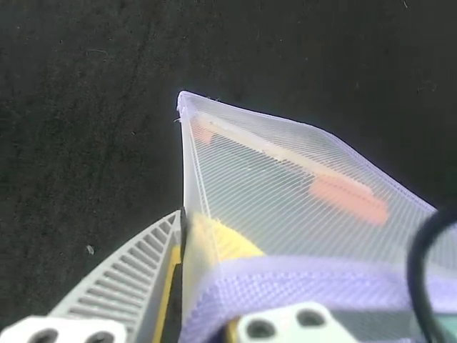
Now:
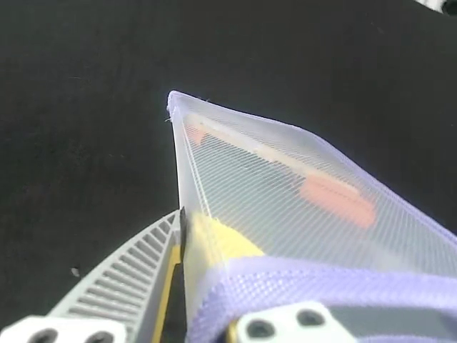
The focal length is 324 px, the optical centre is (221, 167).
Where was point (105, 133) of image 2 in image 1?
[123, 110]
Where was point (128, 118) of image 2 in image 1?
[147, 95]
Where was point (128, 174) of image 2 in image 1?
[146, 152]
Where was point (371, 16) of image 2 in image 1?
out of view
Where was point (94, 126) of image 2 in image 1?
[112, 102]
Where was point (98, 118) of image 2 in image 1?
[117, 94]
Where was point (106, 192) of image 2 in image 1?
[123, 170]
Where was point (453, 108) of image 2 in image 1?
out of view
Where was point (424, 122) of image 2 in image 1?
out of view
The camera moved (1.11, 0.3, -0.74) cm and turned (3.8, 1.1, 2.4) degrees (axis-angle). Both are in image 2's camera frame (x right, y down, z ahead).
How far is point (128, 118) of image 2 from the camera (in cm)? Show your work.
Same point in image 1: (147, 95)
Lens distortion: small
Without the rotation = (147, 95) rotated by (-3.8, -1.1, -2.4) degrees = (139, 120)
Parallax in x = 139 - 128 = 11 px
Pixels from centre = 139 - 221 = -82 px
Depth = (focal length * move right - pixels from centre * move ahead) / parallax = (324 * 1.11 - (-82) * (-0.74)) / 11 = (359.64 - 60.68) / 11 = 298.96 / 11 = 27.2 cm
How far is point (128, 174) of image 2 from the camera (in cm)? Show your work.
Same point in image 1: (146, 152)
Lens distortion: small
Without the rotation = (146, 152) rotated by (-3.8, -1.1, -2.4) degrees = (139, 177)
Parallax in x = 139 - 128 = 11 px
Pixels from centre = 139 - 221 = -82 px
Depth = (focal length * move right - pixels from centre * move ahead) / parallax = (324 * 1.11 - (-82) * (-0.74)) / 11 = (359.64 - 60.68) / 11 = 298.96 / 11 = 27.2 cm
